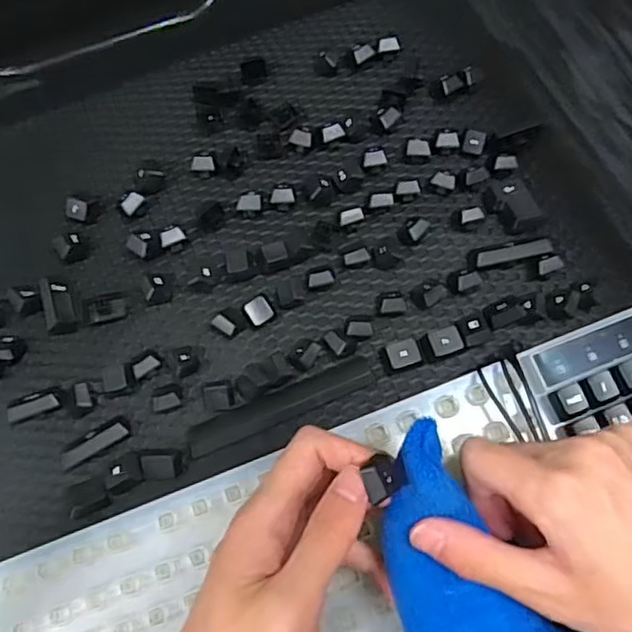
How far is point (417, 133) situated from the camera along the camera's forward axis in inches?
17.11

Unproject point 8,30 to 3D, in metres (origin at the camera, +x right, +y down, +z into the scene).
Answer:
(-0.476, -0.442, 0.954)

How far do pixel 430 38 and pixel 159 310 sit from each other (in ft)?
0.924

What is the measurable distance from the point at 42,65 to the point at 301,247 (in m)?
0.829

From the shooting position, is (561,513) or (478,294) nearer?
(561,513)

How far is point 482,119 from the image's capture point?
0.435 m

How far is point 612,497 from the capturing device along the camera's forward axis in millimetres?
247

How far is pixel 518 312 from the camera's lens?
1.208 feet

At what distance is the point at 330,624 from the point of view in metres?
0.321

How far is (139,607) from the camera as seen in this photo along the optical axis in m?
0.318

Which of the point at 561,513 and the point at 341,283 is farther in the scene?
the point at 341,283

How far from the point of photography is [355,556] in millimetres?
303

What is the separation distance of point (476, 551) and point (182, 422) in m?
0.188

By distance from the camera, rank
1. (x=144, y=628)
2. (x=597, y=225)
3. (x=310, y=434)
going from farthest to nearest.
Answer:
1. (x=597, y=225)
2. (x=144, y=628)
3. (x=310, y=434)

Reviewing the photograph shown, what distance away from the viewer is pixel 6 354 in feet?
1.208

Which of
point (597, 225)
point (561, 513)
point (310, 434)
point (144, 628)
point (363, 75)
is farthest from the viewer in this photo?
point (597, 225)

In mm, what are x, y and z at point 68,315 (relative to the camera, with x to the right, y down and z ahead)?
(-154, 0, 382)

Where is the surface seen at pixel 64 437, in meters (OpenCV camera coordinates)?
(-0.150, 0.073, 0.368)

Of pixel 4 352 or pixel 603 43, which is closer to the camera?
pixel 4 352

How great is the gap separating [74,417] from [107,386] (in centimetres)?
3.1

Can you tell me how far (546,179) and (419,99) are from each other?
65.8cm

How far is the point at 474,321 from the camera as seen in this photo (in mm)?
371

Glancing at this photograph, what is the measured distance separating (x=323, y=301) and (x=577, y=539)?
0.203 metres
